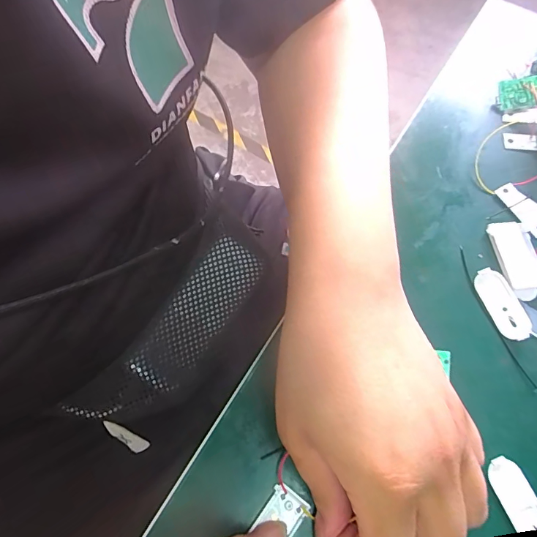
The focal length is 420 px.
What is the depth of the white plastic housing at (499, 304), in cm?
28.4
